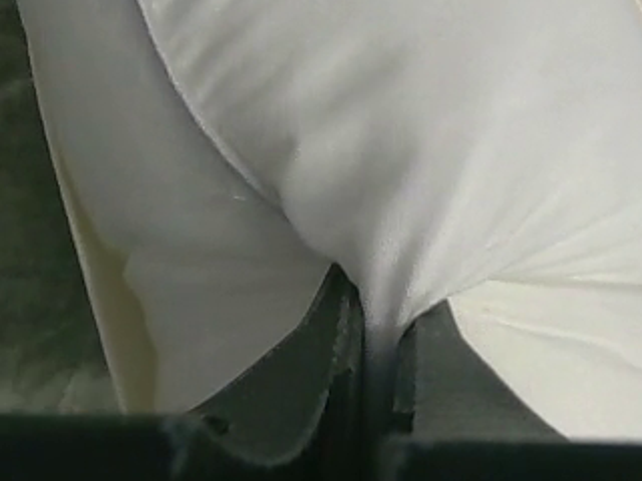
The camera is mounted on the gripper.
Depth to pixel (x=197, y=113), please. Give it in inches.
Approx. 5.9 inches
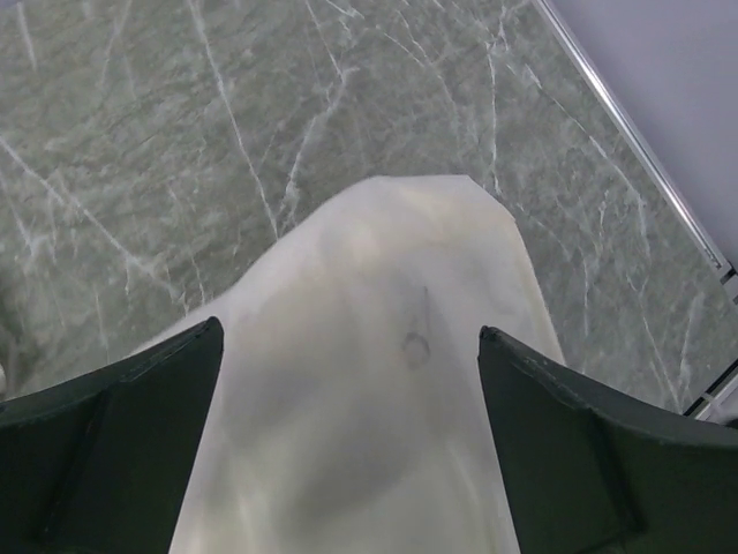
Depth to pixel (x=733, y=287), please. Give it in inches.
Approx. 21.4 inches
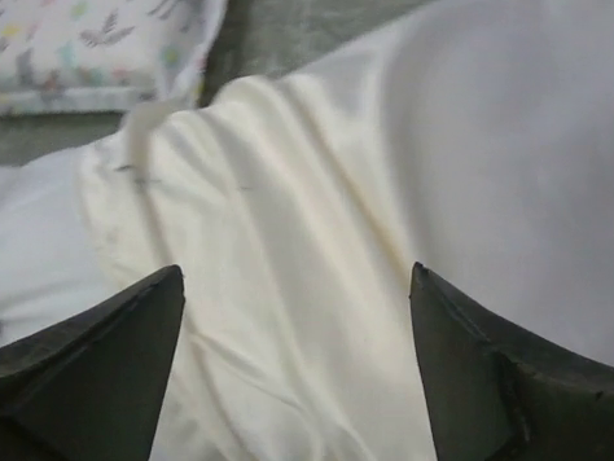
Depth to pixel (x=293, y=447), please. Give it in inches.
Approx. 10.3 inches
